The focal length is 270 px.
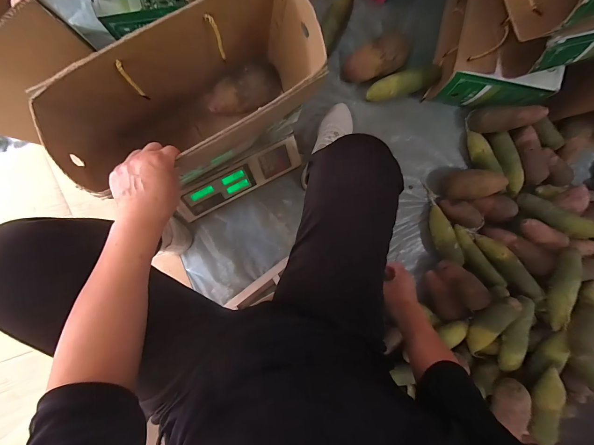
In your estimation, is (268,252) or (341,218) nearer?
(341,218)

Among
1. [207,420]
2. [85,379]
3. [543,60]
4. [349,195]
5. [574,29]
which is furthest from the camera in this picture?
[543,60]

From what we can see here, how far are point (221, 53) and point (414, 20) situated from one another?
629 mm

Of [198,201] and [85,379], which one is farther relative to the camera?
[198,201]

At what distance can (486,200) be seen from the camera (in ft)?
2.630

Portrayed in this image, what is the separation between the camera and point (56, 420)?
0.218 m

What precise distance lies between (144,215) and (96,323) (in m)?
0.119

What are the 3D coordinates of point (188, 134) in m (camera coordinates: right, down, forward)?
(-0.238, -0.192, 0.586)

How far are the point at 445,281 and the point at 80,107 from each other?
0.893 m

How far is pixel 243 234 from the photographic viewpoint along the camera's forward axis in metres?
0.731

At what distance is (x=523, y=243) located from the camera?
0.760 m

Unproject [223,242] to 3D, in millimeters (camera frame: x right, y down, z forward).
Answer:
(-200, 56, 723)

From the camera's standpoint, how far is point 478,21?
647mm

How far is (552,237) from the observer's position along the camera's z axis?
729 millimetres

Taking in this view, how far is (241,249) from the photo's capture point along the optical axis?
0.733m

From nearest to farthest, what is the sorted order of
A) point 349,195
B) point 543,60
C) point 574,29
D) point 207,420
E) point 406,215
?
point 207,420 → point 349,195 → point 574,29 → point 543,60 → point 406,215

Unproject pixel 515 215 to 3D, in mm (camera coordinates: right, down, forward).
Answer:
(630, -18, 785)

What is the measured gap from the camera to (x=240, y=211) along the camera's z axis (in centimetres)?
72.3

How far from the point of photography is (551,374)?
65.7 cm

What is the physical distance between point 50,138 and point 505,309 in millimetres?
949

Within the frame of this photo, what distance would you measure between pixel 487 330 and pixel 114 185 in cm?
89.1

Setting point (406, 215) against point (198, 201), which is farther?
point (406, 215)

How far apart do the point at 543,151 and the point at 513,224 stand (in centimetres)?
22.8
